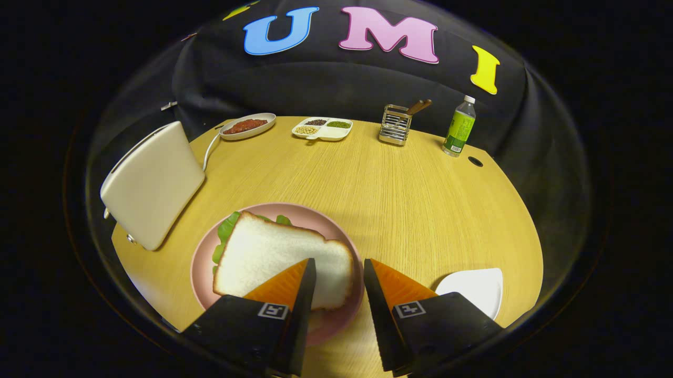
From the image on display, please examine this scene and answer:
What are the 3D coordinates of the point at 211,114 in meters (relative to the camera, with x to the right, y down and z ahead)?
(-0.646, -0.465, 0.578)

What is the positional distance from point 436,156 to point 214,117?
958 millimetres

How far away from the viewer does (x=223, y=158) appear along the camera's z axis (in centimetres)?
33.0

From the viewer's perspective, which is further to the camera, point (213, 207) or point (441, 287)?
point (213, 207)

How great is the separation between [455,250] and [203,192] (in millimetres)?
435

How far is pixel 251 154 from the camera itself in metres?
0.346

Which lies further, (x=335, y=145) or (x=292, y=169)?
(x=335, y=145)

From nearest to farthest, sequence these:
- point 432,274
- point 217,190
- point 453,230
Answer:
point 432,274, point 453,230, point 217,190

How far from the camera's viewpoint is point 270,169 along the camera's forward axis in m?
0.306

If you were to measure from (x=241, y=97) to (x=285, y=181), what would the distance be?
614 millimetres

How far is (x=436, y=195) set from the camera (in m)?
0.282

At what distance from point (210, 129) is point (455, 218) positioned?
2.752 feet

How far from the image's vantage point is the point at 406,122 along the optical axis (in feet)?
1.260

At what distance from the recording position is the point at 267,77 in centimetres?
46.0

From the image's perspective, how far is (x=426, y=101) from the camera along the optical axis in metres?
0.274

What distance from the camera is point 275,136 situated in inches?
16.47

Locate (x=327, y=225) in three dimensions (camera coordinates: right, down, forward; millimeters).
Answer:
(-15, 38, 189)

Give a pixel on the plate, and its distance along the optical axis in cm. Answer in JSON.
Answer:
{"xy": [202, 262], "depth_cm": 13.3}
